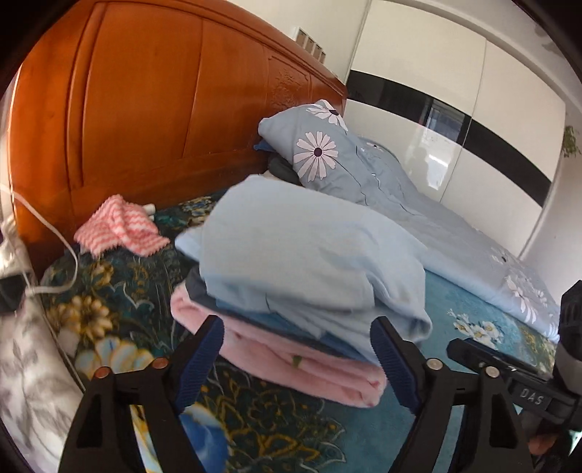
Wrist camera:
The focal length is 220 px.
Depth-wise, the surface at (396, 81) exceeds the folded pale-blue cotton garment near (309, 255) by 1066 mm.
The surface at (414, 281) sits 208 mm from the camera.
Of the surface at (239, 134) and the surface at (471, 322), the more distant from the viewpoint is the surface at (239, 134).
